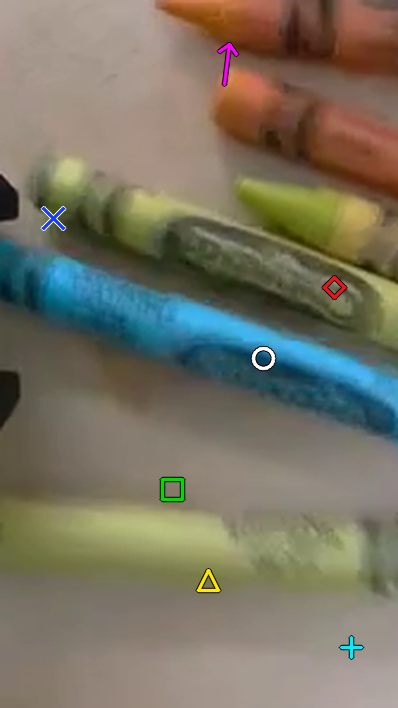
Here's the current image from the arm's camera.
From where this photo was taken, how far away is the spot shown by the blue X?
10.9 cm.
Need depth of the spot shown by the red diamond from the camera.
10.4 cm.
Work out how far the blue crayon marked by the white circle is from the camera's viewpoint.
10.1 cm.
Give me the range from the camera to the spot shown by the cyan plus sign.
11.1 cm.
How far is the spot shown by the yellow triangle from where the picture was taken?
10.7 cm.
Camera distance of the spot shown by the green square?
11.1 cm.
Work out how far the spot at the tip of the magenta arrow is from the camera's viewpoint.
10.6 cm.
